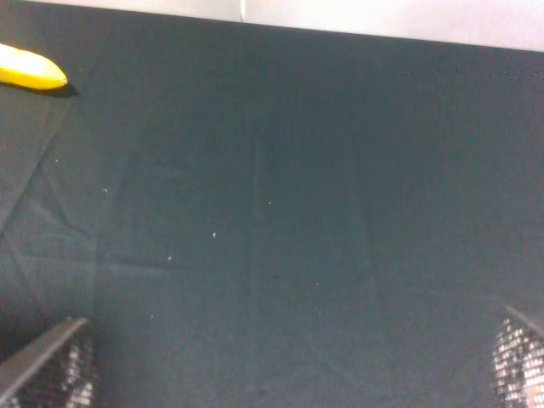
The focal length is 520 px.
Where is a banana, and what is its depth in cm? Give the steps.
Location: (30, 70)
Endpoints: (28, 87), (36, 53)
Size in the image = sqrt((36 - 28)**2 + (87 - 53)**2) = 35 px
True size ~ 3.6 cm
Depth = focal length * true size / size in the image = 520 * 3.6 / 35 = 53.5 cm
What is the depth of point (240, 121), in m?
0.537
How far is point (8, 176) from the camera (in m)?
0.465
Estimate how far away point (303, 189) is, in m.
0.485
